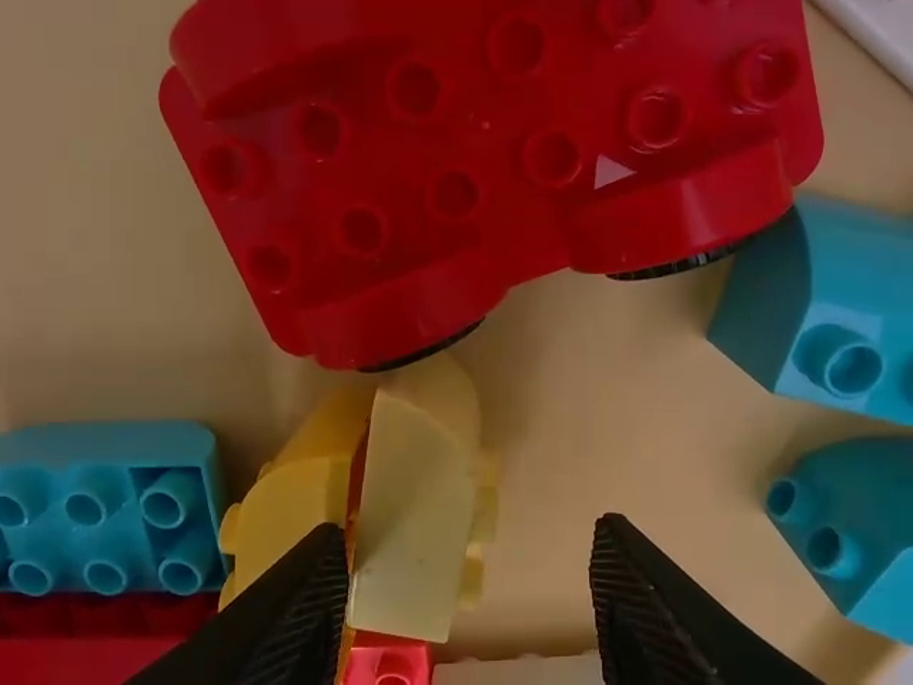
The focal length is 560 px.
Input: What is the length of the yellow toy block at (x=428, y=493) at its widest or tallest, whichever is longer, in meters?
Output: 0.053
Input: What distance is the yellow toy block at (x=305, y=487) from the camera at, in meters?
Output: 0.099
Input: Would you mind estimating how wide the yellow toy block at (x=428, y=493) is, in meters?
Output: 0.025
